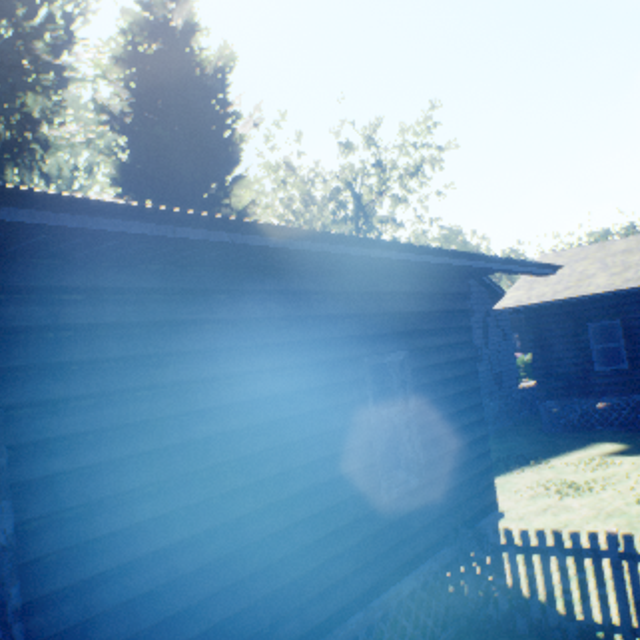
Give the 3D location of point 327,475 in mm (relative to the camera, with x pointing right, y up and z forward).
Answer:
(84, -1518, 6288)

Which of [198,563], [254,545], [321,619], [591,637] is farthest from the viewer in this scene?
[591,637]

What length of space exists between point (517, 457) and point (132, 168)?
13566 mm

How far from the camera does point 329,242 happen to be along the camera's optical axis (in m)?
4.68

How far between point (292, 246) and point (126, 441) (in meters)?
1.80

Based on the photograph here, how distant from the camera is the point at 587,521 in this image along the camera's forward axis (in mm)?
11646

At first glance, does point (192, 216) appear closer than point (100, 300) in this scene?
Yes

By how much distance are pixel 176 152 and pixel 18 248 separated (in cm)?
1497

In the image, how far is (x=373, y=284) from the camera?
751 cm

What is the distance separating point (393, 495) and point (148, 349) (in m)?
3.61

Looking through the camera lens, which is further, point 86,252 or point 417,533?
point 417,533

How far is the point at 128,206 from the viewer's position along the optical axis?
318cm

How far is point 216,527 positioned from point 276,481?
78cm

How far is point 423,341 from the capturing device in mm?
8294

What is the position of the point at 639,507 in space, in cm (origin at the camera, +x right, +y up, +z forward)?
(607, -355, 1203)

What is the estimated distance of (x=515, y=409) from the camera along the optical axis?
25.7 meters

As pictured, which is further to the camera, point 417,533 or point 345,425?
point 417,533

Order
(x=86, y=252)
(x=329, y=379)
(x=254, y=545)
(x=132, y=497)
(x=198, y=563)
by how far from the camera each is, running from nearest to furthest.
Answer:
(x=86, y=252) → (x=132, y=497) → (x=198, y=563) → (x=254, y=545) → (x=329, y=379)

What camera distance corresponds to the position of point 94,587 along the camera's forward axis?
165 inches

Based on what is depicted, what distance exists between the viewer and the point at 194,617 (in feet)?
15.7

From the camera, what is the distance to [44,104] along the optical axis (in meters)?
21.0

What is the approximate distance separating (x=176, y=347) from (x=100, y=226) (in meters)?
1.98

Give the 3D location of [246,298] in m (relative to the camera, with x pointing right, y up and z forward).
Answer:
(-0.65, 0.20, 5.72)
